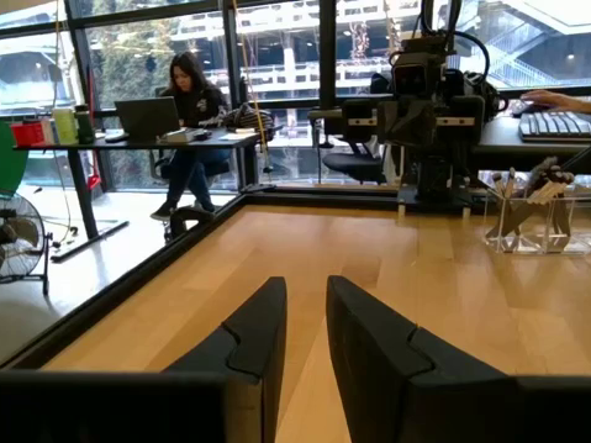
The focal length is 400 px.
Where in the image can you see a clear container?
[545,225]

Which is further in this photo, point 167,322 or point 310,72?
point 310,72

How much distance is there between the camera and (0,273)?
2544 millimetres

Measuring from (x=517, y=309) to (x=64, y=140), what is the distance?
2818 mm

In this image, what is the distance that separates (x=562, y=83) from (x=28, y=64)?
4.77m

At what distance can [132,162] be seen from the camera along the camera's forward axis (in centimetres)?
412.2

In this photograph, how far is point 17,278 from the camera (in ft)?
8.40

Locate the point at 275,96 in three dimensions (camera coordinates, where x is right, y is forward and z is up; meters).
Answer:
(-0.172, 3.391, 1.054)

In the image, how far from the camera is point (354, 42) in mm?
3023

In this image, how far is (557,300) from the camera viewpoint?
45.6cm

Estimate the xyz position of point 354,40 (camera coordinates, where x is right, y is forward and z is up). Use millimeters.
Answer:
(437, 3019, 1353)

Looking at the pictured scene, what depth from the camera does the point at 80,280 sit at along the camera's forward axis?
2.57 m

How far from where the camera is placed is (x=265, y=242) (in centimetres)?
64.8

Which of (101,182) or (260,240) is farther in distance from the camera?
(101,182)

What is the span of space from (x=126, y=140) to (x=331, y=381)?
102.41 inches

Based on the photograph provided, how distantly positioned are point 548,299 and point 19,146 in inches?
123.01

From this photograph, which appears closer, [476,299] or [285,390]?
[285,390]

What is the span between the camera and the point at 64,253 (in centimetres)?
294.6
